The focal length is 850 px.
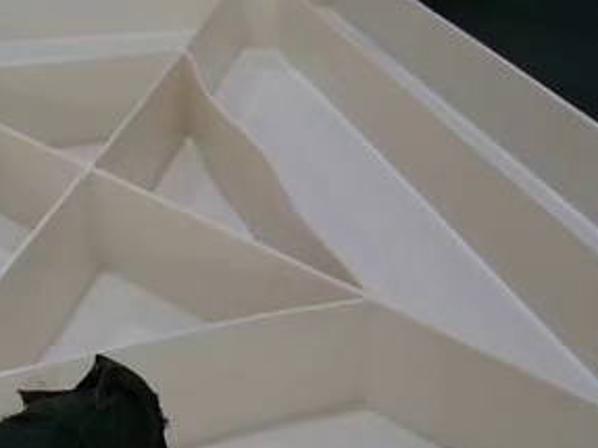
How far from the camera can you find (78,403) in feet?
0.286

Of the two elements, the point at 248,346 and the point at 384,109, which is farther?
the point at 384,109

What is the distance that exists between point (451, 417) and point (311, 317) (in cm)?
4.0

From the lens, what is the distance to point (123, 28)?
40.6 centimetres

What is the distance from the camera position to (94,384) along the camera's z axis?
93 millimetres

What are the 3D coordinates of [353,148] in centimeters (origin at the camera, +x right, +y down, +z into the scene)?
(2.1, -2.8, 32.8)

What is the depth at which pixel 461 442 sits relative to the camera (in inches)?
7.65

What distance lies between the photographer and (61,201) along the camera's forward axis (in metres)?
0.233

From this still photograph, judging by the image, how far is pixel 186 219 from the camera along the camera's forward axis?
23.0 centimetres

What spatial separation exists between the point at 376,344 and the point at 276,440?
1.30 inches

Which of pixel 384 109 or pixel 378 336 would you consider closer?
pixel 378 336

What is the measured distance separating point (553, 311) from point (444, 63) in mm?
139

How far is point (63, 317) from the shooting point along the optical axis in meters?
0.231

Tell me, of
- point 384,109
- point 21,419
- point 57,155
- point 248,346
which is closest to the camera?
point 21,419

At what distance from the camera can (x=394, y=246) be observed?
273mm

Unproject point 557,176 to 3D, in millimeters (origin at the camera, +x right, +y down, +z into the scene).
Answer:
(91, -17, 297)

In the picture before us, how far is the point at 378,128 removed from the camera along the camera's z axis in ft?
1.080

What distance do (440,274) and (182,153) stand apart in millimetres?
106

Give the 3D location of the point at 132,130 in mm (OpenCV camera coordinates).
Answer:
(-51, -28, 275)

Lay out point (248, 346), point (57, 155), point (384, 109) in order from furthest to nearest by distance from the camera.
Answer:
point (384, 109), point (57, 155), point (248, 346)

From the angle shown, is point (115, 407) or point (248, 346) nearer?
point (115, 407)

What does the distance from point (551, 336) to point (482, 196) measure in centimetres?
5.8

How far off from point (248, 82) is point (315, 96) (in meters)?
0.031
